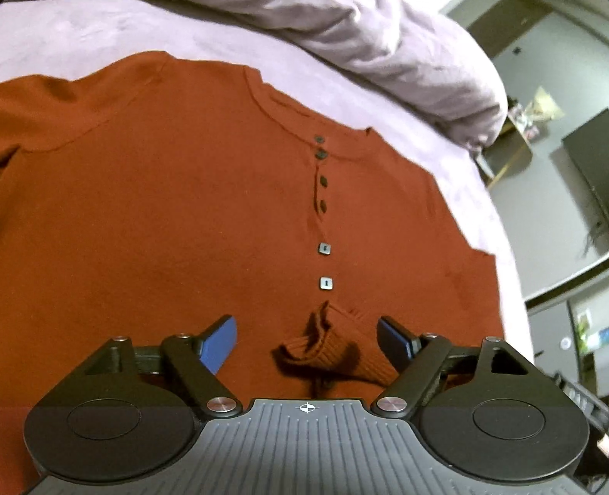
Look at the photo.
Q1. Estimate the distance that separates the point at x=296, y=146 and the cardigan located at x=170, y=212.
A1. 145 mm

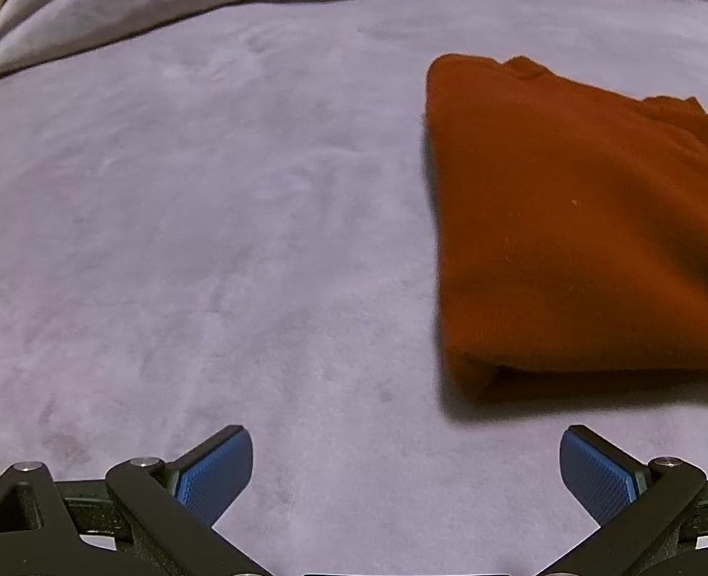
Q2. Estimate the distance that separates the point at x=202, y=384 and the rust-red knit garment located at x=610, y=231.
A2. 220 mm

